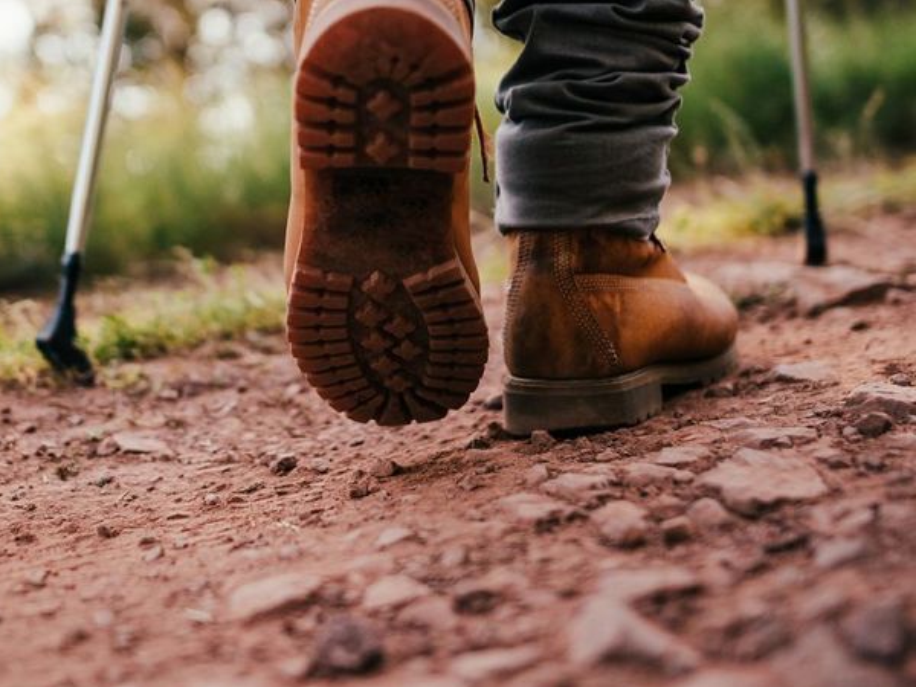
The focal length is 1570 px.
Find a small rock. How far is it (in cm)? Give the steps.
Location: (764, 480)
Edges: (699, 481), (823, 481)
Apparent size = 823 - 699 = 124 px
Physical size: about 6.7 cm
Distance from the camera = focal length * physical size / apparent size = 1570 * 6.7 / 124 = 84.8 cm
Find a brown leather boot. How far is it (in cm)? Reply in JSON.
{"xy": [385, 183], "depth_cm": 94.2}
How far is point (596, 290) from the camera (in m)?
1.050
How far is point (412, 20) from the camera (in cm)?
89.2
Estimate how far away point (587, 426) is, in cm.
104.0
